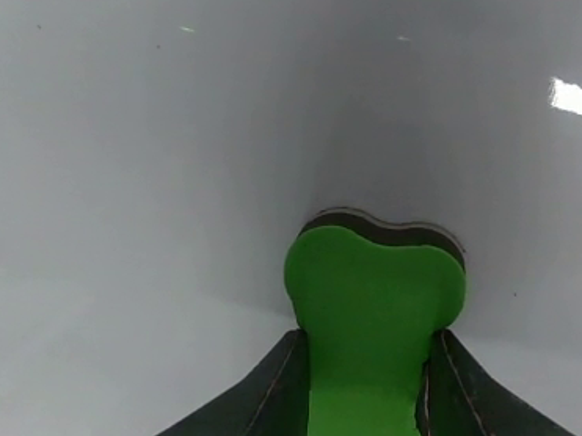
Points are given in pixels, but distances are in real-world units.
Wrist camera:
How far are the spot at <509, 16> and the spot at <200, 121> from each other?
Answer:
Roughly 72 millimeters in a straight line.
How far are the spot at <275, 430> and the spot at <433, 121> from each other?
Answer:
Roughly 78 millimeters in a straight line.
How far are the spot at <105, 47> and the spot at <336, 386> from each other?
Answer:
Roughly 94 millimeters in a straight line.
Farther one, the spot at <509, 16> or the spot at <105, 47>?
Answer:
That would be the spot at <105, 47>.
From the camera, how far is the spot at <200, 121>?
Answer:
About 149 millimeters.
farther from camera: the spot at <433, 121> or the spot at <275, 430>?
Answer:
The spot at <433, 121>, by depth.
